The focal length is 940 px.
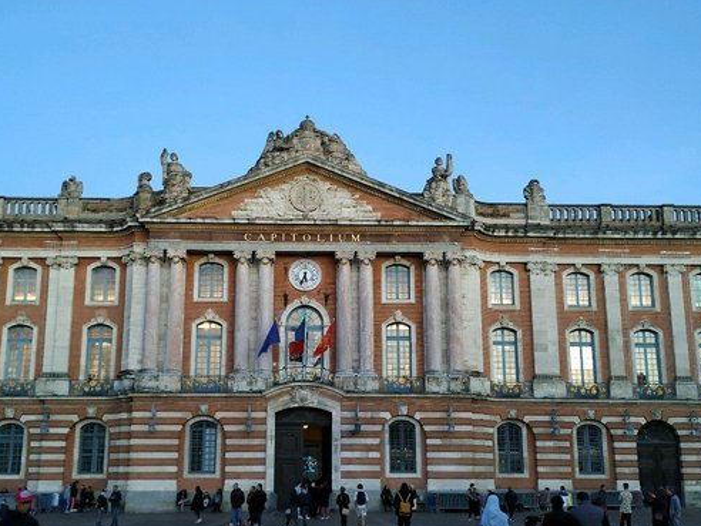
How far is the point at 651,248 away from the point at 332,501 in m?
19.9

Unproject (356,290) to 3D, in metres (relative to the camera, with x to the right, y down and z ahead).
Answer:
(0.30, 1.26, 43.81)

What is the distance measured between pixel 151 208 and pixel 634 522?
81.1ft

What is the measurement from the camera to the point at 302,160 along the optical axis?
4376cm

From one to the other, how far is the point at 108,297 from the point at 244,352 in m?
7.47

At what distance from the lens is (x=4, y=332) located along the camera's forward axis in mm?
43947

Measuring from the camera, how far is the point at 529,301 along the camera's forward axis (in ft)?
150

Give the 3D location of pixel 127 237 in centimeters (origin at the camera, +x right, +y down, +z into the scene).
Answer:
(-1063, -122, 4464)

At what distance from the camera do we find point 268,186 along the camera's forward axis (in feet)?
144

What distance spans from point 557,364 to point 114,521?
22.4 meters

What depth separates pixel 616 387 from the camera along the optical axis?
148 ft

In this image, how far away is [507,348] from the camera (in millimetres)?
45438

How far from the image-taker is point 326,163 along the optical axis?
4391cm

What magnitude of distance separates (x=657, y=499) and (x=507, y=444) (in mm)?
20680

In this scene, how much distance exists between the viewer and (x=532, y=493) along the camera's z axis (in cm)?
4309

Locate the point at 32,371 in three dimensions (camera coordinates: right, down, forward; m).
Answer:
(-14.90, 5.07, 43.74)

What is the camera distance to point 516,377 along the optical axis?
4517 centimetres

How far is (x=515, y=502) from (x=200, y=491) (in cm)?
1283
